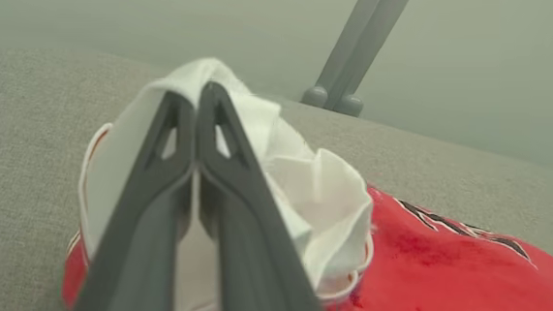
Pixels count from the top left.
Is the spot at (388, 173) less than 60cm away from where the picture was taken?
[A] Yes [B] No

[A]

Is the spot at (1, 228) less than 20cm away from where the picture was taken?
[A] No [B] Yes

[A]

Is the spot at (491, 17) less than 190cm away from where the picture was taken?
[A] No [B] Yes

[B]

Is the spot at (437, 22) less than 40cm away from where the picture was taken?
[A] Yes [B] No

[B]

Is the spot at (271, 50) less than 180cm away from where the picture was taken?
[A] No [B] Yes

[B]

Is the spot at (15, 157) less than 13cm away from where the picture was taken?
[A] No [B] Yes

[A]

